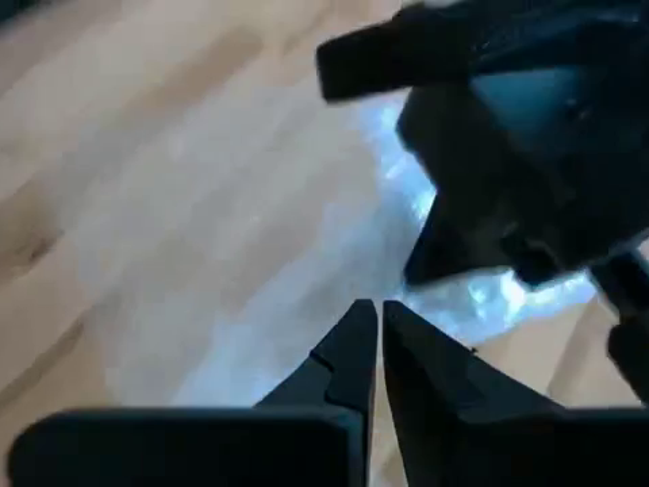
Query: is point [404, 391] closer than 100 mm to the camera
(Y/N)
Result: Y
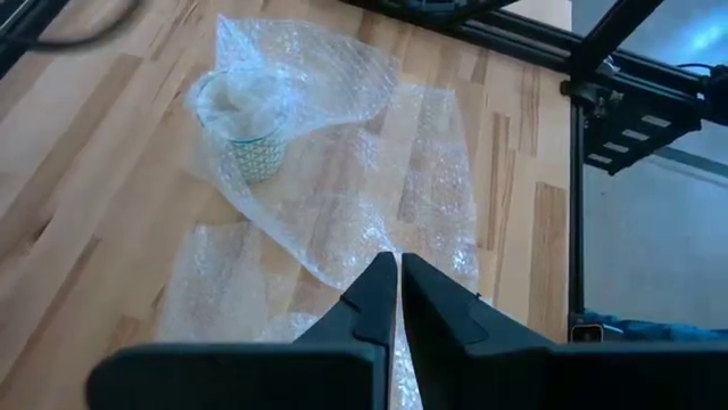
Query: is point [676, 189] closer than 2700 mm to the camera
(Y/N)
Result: Y
